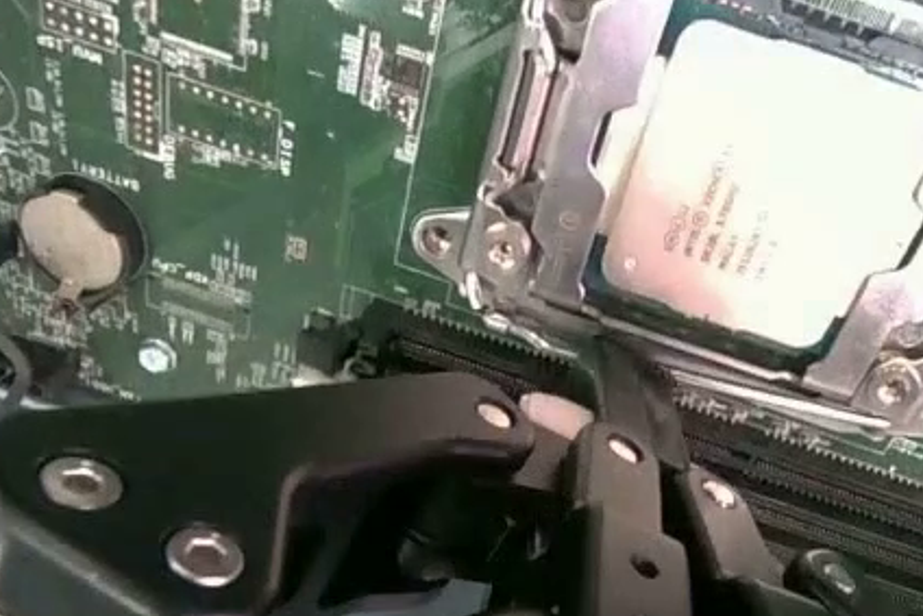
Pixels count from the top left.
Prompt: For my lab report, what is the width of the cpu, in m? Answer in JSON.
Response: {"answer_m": 0.044}

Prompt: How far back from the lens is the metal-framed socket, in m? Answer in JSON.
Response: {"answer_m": 0.135}

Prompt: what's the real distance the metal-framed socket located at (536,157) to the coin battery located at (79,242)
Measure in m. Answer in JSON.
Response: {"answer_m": 0.090}

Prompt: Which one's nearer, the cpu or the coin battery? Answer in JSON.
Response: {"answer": "cpu"}

